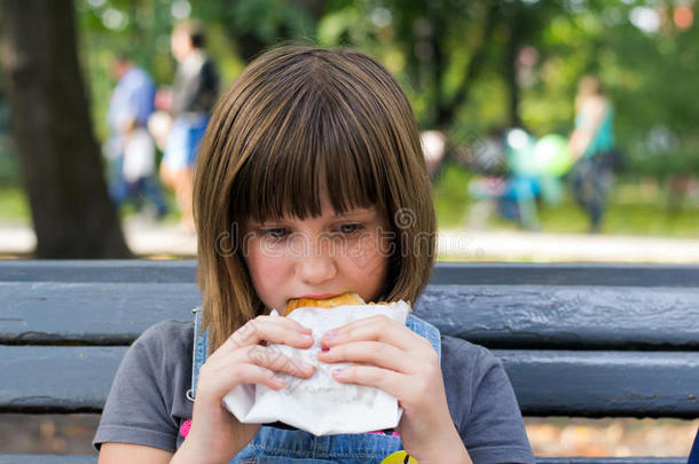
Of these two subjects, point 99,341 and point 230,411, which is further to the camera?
point 99,341

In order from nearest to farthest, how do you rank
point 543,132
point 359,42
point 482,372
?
point 482,372
point 359,42
point 543,132

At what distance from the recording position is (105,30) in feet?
36.7

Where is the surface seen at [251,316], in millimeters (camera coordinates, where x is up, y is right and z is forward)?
(-162, -187, 1482)

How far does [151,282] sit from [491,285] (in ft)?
2.51

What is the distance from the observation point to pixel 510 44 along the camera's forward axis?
15.8 m

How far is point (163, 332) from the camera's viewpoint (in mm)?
1504

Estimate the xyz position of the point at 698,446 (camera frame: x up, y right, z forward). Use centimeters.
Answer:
(-36, 58, 130)

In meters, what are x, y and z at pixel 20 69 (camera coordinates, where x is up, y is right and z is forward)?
(1.02, -2.06, 4.84)

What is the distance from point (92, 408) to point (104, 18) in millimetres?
10252

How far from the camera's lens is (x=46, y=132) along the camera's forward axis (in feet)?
16.0

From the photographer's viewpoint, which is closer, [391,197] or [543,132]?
[391,197]

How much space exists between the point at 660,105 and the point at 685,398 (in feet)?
48.5

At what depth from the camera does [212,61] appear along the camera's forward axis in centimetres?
671

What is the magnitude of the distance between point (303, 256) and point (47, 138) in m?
4.05

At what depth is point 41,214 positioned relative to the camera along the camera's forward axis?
5039 millimetres

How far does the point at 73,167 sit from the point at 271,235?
398cm

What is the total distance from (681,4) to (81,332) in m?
17.1

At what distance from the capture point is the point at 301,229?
52.4 inches

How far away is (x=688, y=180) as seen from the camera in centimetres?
1509

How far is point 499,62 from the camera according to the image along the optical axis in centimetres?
1789

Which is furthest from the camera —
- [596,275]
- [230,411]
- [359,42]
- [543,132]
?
[543,132]
